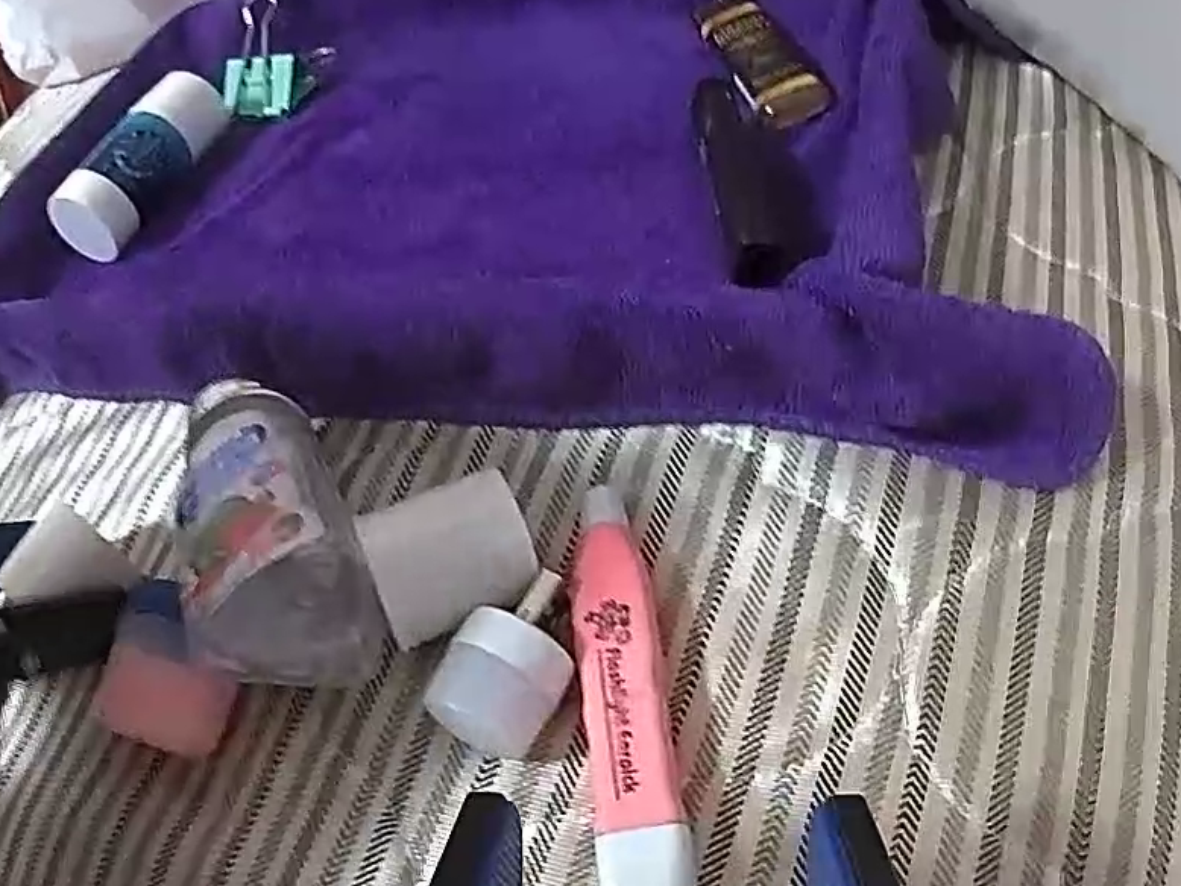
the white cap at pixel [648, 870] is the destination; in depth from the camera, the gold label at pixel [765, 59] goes closer
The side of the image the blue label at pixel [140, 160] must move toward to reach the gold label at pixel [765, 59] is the right.
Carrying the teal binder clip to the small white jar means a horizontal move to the right in the frame.
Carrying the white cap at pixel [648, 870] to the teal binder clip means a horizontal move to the left in the frame.
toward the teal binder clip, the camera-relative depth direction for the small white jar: farther
